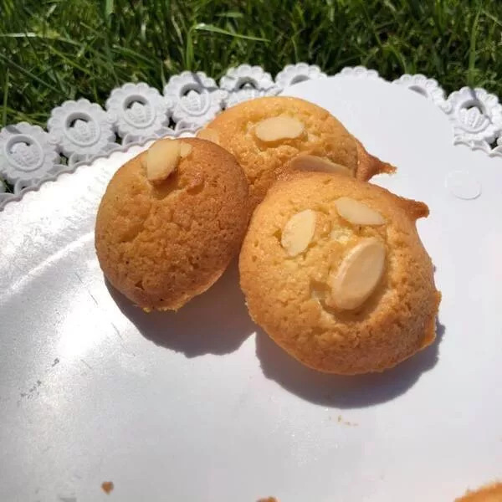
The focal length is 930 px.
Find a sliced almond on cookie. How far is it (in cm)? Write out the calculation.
Position in the image: (357, 274)
Edges: (337, 307), (379, 240)
Size in pixels = √((379 - 337)² + (307 - 240)²) = 79 px
Actual size ≈ 2.2 cm
Distance = focal length · actual size / size in pixels = 930 · 2.2 / 79 = 25.9 cm
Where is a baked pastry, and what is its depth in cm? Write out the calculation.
Position in the image: (340, 273)
Edges: (269, 191), (408, 356)
Size in pixels = √((408 - 269)² + (356 - 191)²) = 216 px
Actual size ≈ 6.1 cm
Distance = focal length · actual size / size in pixels = 930 · 6.1 / 216 = 26.3 cm
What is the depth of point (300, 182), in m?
0.275
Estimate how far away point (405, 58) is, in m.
0.379
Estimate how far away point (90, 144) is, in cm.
32.0
